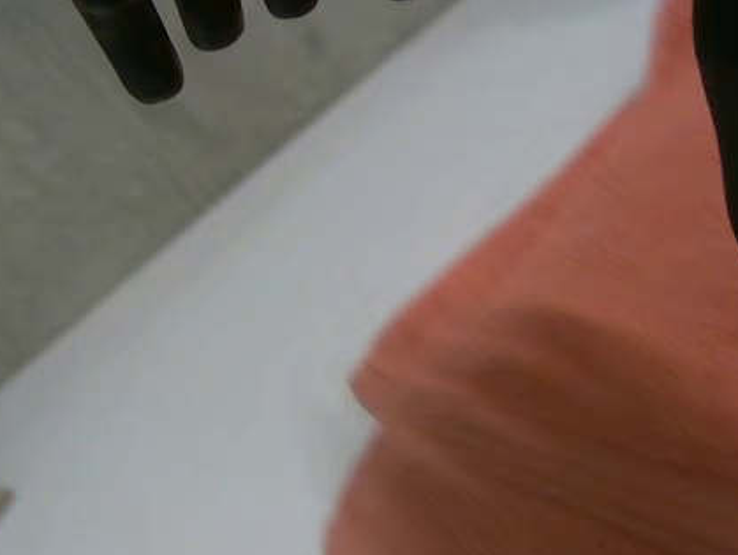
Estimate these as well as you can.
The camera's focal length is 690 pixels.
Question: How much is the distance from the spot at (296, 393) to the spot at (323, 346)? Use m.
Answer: They're about 0.032 m apart.

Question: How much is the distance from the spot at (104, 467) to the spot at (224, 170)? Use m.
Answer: They're about 0.413 m apart.

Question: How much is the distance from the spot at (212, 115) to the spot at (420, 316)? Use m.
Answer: They're about 0.506 m apart.

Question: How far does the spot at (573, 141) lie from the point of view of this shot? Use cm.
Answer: 38.4 cm or so.

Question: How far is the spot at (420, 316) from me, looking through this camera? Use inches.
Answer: 12.7 in or so.

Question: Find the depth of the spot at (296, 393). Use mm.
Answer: I'd estimate 359 mm.

